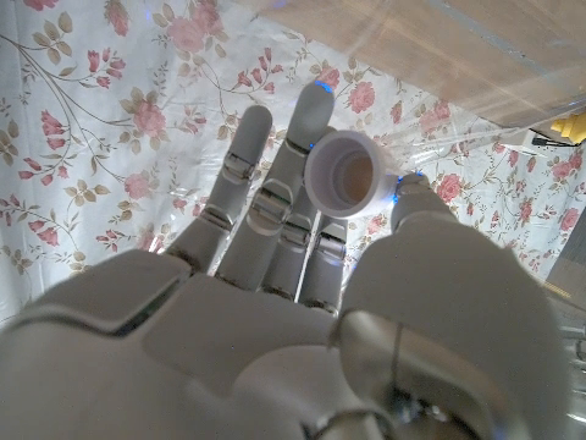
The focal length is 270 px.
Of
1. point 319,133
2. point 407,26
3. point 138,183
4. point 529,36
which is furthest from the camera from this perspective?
point 138,183

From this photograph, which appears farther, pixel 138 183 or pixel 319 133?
pixel 138 183

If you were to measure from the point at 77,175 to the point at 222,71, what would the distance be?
0.332 metres

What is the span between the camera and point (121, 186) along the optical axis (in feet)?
1.853

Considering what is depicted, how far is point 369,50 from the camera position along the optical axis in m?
0.536

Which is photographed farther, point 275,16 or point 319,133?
point 275,16

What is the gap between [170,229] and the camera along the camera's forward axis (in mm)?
599

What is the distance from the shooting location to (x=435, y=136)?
2.389 feet

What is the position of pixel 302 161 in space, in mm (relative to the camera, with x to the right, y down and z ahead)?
(4, -24, 122)

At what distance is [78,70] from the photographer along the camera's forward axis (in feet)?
1.551

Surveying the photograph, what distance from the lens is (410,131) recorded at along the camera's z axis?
2.293 ft

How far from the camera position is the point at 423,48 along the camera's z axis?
0.463 m

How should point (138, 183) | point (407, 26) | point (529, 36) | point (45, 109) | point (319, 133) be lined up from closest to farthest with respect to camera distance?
point (319, 133) → point (529, 36) → point (407, 26) → point (45, 109) → point (138, 183)

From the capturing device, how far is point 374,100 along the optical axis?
25.55 inches

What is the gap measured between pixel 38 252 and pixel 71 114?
0.258m

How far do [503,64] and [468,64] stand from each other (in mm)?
53

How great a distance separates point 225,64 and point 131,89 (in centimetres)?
17.9

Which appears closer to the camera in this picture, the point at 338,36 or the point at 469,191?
the point at 338,36

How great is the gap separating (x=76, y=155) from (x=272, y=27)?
43.5 centimetres

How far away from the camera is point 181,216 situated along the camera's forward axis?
0.598 metres

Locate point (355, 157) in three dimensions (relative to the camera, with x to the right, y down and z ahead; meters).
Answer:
(0.028, -0.026, 0.122)

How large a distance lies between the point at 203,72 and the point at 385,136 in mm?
435

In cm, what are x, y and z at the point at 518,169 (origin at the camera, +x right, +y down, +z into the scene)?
(72.8, -15.0, 86.8)
